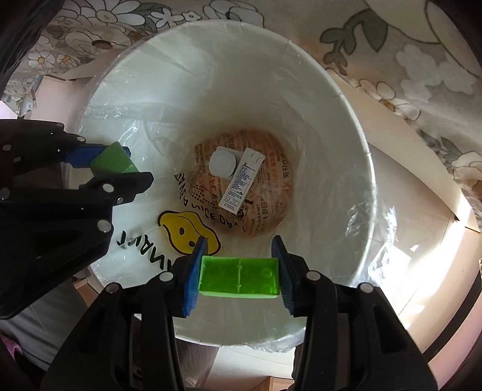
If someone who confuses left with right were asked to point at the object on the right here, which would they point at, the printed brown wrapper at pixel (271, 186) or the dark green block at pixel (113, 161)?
The dark green block
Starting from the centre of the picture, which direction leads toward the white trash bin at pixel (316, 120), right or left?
Right
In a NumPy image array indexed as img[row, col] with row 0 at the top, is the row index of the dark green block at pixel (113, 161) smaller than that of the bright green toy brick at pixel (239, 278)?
Yes
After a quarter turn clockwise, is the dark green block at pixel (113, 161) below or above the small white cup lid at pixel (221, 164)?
Above
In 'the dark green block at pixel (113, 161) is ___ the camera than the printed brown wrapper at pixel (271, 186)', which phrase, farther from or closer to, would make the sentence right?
Closer to
